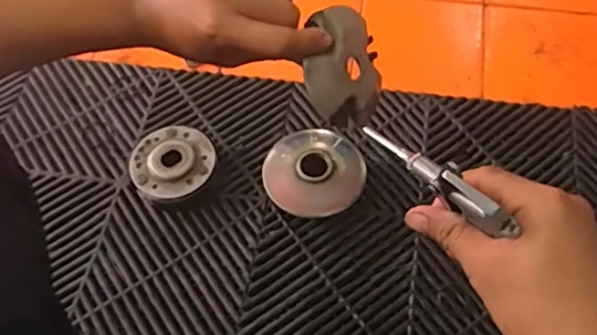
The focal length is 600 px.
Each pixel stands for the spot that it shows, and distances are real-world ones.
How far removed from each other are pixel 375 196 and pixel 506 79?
11.07 inches

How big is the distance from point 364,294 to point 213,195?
0.241 metres

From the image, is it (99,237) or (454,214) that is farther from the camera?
(99,237)

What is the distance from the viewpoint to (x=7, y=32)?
0.390 meters

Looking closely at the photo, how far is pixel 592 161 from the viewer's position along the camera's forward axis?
0.777m

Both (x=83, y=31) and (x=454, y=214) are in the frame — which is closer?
(x=454, y=214)

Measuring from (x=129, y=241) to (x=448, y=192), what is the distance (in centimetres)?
57.1

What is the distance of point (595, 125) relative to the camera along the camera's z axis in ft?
2.604

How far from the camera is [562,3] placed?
91.8 cm

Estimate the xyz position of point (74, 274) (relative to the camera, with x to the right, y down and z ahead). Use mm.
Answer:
(-278, 133, 771)

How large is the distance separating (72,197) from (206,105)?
0.220 meters

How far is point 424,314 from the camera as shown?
0.711 meters

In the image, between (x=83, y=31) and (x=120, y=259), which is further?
(x=120, y=259)

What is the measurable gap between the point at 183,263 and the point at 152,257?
4.1cm

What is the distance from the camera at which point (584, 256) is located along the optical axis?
27.6 centimetres

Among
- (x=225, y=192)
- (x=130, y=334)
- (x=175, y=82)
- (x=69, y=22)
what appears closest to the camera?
(x=69, y=22)

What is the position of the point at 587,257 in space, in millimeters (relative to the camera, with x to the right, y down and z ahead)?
(138, 43, 275)

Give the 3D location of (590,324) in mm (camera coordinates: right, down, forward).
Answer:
(134, 72, 266)

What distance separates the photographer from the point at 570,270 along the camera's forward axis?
27.6 centimetres

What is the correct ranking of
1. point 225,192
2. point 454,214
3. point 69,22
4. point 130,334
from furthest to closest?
1. point 225,192
2. point 130,334
3. point 69,22
4. point 454,214

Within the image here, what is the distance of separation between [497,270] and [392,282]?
0.453 metres

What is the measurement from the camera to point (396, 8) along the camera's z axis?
3.122 ft

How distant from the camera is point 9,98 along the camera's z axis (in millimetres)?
903
